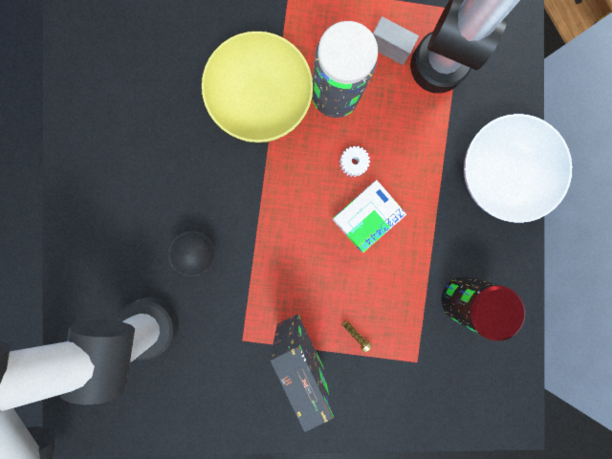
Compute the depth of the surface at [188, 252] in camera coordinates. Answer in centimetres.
53.3cm.
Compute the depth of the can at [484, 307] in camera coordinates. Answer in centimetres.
50.0cm.
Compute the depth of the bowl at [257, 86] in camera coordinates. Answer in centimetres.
59.8cm.
